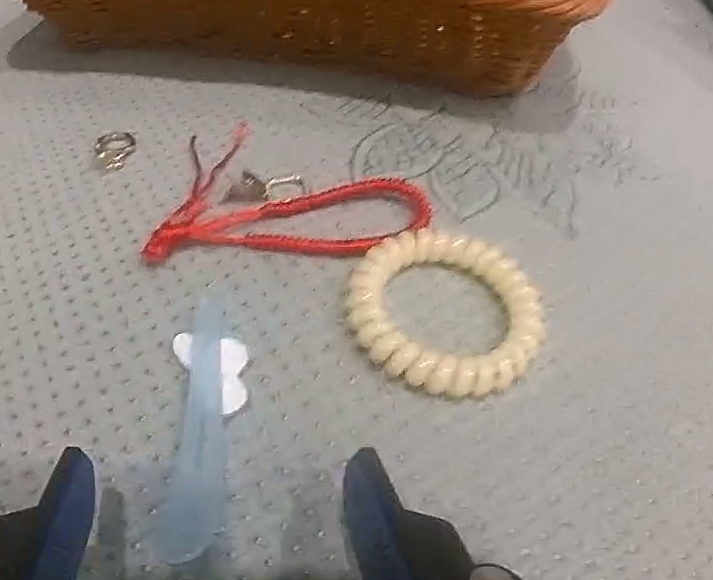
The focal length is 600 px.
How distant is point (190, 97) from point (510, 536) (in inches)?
8.22

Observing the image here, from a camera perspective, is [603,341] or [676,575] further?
[603,341]

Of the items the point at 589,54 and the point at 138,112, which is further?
the point at 589,54

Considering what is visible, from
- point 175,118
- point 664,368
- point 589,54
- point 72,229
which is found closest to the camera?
point 664,368

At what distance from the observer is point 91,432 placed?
14.1 centimetres

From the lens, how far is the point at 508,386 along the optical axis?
15.8 centimetres

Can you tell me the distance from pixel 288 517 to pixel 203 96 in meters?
0.182

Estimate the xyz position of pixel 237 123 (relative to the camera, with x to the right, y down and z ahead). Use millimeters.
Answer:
(-45, -66, 229)

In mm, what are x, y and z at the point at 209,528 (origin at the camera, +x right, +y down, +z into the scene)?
(-32, 55, 128)

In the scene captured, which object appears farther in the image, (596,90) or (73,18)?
(596,90)

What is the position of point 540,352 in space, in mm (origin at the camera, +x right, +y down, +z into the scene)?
(53, 17, 166)

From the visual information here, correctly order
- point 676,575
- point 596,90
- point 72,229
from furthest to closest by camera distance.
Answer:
point 596,90
point 72,229
point 676,575

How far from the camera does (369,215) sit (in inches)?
7.76

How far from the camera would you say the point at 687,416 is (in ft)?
0.517

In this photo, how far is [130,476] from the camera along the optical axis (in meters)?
0.135

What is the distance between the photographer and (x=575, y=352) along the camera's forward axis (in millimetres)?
168

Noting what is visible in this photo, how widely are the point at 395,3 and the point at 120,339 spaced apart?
15.5 centimetres

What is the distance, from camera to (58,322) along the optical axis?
0.162m

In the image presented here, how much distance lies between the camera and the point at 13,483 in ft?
0.424

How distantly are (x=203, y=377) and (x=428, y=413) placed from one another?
60 mm

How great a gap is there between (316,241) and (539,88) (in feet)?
0.501

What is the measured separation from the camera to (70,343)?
0.518 ft
